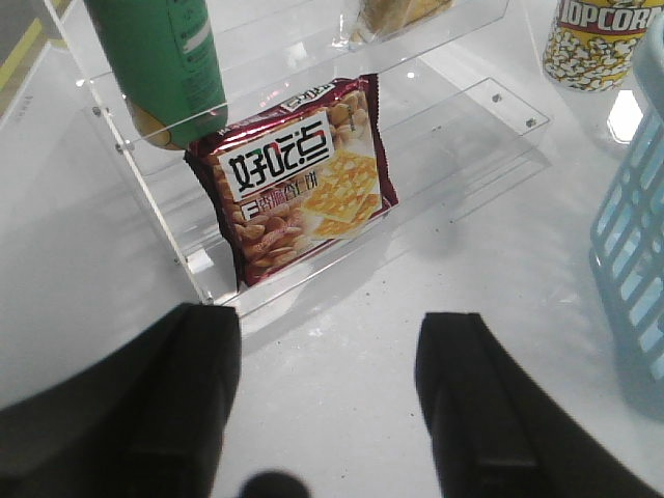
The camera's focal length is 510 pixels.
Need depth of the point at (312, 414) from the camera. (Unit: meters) The camera sees the point at (312, 414) at a depth of 0.343 m.
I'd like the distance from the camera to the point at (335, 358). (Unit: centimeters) The point at (335, 358) appears at a camera distance of 36.6 cm.
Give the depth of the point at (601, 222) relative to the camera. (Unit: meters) The distance between the lens and the point at (601, 222) is 0.391 m.
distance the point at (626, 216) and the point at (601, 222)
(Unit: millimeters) Between the point at (626, 216) and the point at (601, 222), the distance is 39 mm.
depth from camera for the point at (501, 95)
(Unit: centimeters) The point at (501, 95) sits 53.8 cm from the camera.
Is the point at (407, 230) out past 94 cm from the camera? No.
